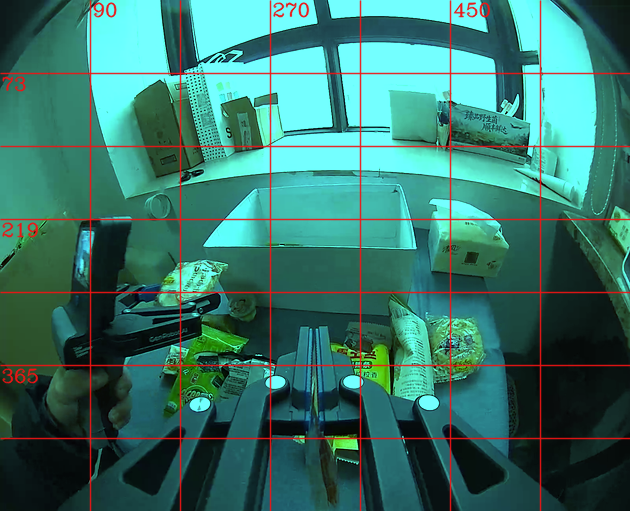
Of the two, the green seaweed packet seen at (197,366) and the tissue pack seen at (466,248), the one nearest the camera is the green seaweed packet.
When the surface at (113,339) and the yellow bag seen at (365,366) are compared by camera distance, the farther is the yellow bag seen at (365,366).
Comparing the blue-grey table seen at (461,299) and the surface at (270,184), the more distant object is the surface at (270,184).
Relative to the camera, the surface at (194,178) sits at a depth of 25 inches.
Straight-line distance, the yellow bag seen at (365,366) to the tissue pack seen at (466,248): 10 inches.
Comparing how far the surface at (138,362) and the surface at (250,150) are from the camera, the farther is the surface at (250,150).
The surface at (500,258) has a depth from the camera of 13 inches.
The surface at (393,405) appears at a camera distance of 3 inches.
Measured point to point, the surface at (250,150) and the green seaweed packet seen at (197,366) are 31 inches apart.
